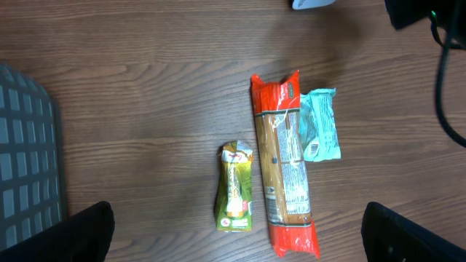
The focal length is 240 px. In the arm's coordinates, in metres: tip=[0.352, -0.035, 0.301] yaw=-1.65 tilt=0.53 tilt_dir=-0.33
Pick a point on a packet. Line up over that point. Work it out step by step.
Packet: pixel (275, 95)
Where the gripper would land: (206, 161)
Error right in the picture ≈ 0.104 m
Error up in the picture ≈ 0.107 m
Picture right, in the arm's axes = (cos(yaw), sin(yaw)) = (cos(-1.65), sin(-1.65)) = (-0.079, -0.997)
Picture up, in the arm's axes = (-sin(yaw), cos(yaw)) = (0.997, -0.079)
Move = error right * picture right + error up * picture up = 0.104 * (-0.079, -0.997) + 0.107 * (0.997, -0.079) = (0.098, -0.112) m
New position = tip + move = (0.352, -0.035) + (0.098, -0.112) = (0.450, -0.147) m
Length of the move = sqrt(0.098^2 + (-0.112)^2) = 0.149 m
Already lined up (within 0.02 m)? 0.149 >= 0.02, so no
